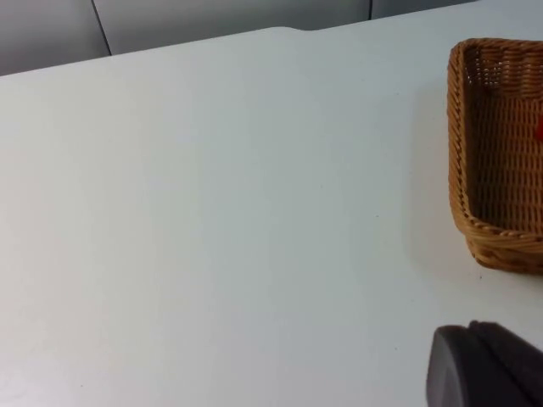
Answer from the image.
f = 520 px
Camera distance of point (513,144)? -> 548 mm
Please report the distance between the lens and point (1,264). -> 500 mm
Checking: how far is point (379,218) from my camera right now? -> 509 mm
For this photo, is point (503,60) or point (187,257) closer to the camera? -> point (187,257)
